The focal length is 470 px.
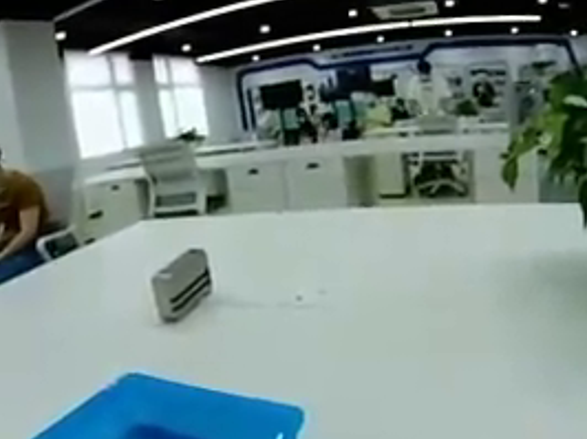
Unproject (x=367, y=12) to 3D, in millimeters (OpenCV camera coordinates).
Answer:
(1033, -2674, 5584)

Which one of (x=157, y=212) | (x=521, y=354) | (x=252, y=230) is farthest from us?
(x=157, y=212)

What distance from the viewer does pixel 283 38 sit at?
5.677m

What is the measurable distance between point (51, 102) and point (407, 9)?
4.268 meters

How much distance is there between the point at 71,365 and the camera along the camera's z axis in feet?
1.595

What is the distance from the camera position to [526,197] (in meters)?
2.499

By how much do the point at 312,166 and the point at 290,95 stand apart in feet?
9.766

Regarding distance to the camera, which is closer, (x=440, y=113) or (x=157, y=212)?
(x=157, y=212)

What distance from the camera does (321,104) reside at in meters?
5.809

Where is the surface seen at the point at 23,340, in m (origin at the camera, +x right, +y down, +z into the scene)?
(-0.377, 0.169, 0.561)

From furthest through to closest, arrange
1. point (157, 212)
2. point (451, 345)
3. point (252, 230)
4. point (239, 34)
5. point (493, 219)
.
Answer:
1. point (239, 34)
2. point (157, 212)
3. point (252, 230)
4. point (493, 219)
5. point (451, 345)

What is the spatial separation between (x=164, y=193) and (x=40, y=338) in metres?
2.720

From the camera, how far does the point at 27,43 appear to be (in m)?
3.633

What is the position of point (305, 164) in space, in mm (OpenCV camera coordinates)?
(78, -334, 2830)

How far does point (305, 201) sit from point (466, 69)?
158.06 inches

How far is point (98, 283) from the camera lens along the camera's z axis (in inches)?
31.35

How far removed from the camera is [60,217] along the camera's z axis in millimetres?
2248

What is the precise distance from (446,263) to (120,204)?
308.4cm

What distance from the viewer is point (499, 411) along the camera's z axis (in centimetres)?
33.8

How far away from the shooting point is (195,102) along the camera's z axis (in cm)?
571.5

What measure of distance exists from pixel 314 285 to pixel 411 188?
4.601 metres

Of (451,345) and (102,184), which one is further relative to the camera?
(102,184)

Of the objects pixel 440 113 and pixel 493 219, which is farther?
pixel 440 113
